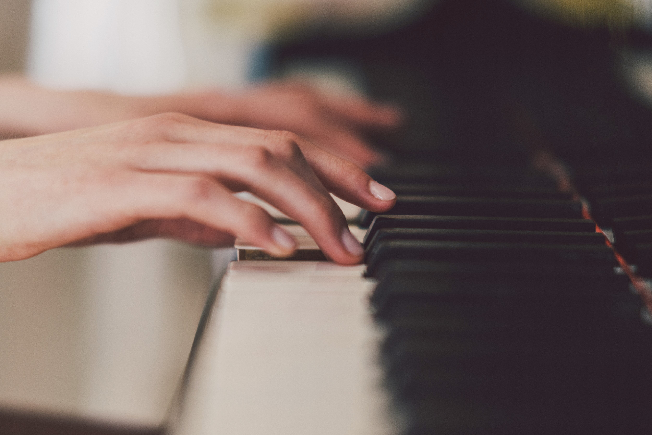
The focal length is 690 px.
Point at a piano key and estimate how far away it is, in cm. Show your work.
Location: (506, 300)
Opposite edges: (373, 298), (639, 300)
Size in the image = sqrt((639 - 373)^2 + (300 - 298)^2) = 266 px
Real size ≈ 9.3 cm
Depth = focal length * real size / size in the image = 690 * 9.3 / 266 = 24.1 cm
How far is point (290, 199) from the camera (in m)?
0.273
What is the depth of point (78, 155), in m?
0.280
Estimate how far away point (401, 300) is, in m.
0.241
